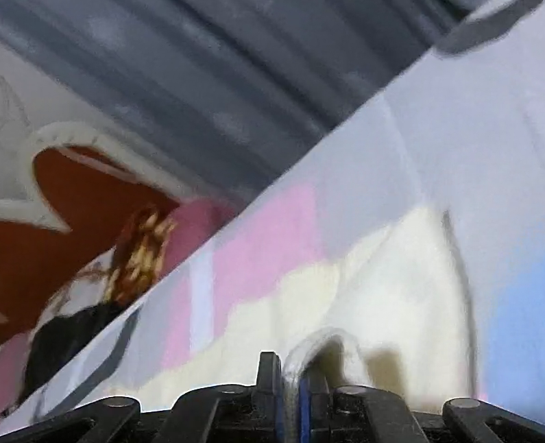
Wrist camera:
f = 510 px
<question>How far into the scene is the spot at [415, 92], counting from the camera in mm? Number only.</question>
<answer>270</answer>
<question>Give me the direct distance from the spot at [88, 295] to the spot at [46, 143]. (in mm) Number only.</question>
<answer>433</answer>
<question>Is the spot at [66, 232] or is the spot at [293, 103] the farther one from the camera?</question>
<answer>spot at [66, 232]</answer>
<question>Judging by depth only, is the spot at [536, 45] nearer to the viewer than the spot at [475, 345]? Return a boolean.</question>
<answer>False</answer>
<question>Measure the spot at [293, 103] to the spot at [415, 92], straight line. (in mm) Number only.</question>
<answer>903</answer>
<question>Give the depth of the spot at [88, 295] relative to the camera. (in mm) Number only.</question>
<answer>1234</answer>
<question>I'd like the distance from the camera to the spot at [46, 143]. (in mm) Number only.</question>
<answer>1297</answer>
